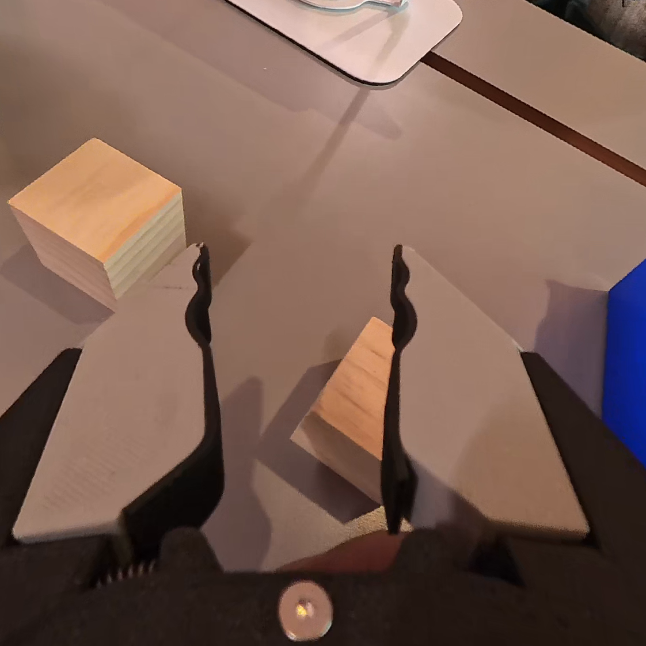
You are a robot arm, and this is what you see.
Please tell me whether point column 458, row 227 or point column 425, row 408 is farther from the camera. Point column 458, row 227.
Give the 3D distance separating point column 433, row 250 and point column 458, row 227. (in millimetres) ~28mm.
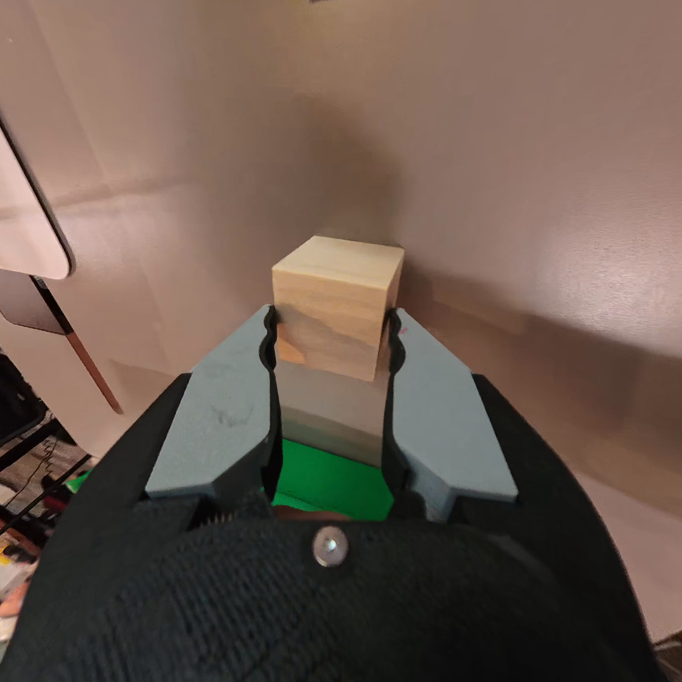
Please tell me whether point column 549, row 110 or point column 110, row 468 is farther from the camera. Point column 549, row 110.
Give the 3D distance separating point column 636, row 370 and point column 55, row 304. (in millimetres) ~464mm.
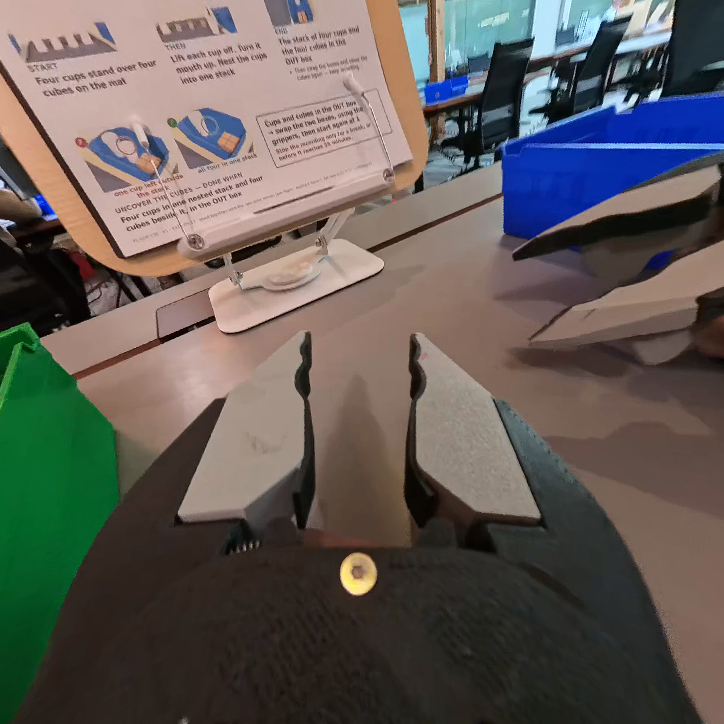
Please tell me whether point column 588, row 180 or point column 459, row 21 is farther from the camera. Point column 459, row 21.
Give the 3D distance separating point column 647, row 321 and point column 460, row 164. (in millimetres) ~4550mm.
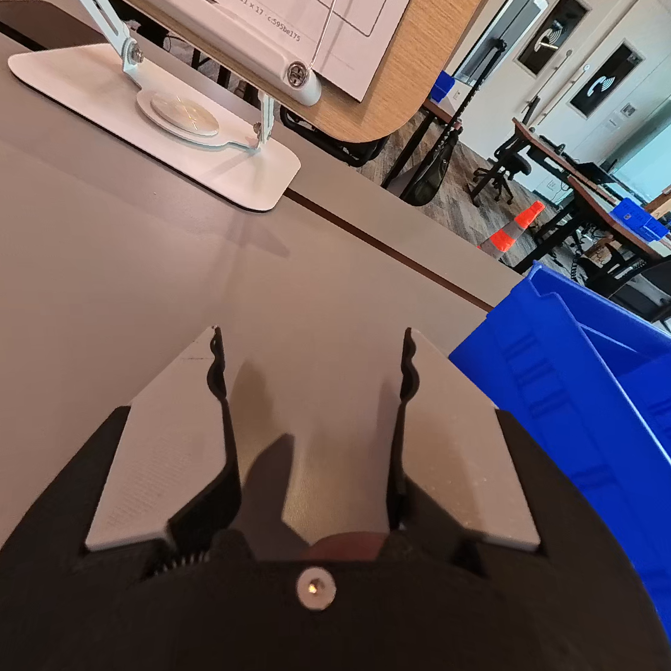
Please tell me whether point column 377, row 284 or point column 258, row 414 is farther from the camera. Point column 377, row 284.
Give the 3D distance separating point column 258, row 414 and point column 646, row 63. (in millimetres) ~7831mm.
